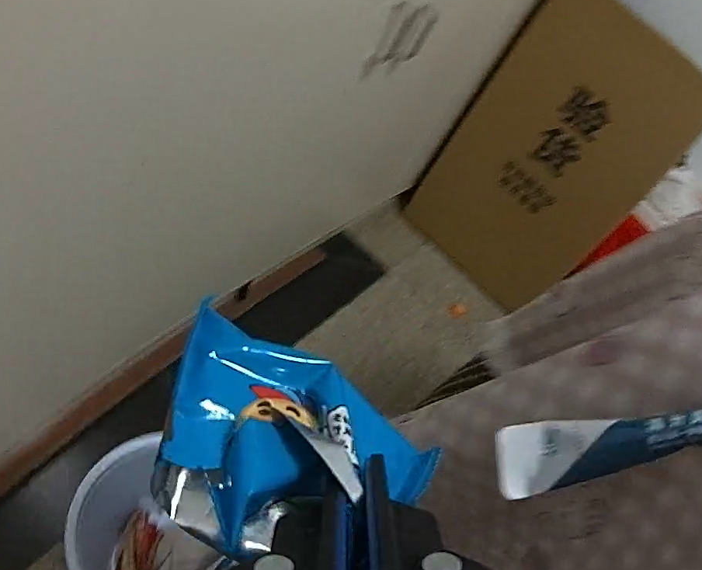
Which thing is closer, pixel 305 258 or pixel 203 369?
pixel 203 369

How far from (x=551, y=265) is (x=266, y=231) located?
0.740 meters

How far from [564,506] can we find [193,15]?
0.473 metres

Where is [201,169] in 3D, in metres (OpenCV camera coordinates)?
(-0.171, -0.137, 0.525)

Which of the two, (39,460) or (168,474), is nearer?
(168,474)

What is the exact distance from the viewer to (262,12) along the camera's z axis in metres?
0.401

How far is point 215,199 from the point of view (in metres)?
0.597

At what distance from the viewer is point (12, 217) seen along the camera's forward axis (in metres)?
0.327

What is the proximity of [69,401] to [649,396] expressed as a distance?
2.361 ft

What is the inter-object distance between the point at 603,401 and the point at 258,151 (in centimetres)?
50.0

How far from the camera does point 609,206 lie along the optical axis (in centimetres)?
99.4

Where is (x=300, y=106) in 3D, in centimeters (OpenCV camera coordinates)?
(-6.4, -23.3, 58.6)

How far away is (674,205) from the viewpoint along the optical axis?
1.278 meters

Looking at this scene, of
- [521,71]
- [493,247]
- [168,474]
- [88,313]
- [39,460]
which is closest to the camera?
[168,474]

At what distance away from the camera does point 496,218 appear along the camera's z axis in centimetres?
117.9

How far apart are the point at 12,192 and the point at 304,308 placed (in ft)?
2.381

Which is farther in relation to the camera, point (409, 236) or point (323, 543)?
point (409, 236)

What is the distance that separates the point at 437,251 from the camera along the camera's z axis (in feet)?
4.318

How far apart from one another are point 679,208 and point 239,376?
1.620m

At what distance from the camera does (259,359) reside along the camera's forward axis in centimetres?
12.7

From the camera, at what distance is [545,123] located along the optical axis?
0.999 m

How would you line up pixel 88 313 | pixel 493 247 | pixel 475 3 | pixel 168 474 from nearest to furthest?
pixel 168 474, pixel 88 313, pixel 475 3, pixel 493 247

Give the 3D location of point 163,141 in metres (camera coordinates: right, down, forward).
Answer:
(-0.184, -0.147, 0.436)
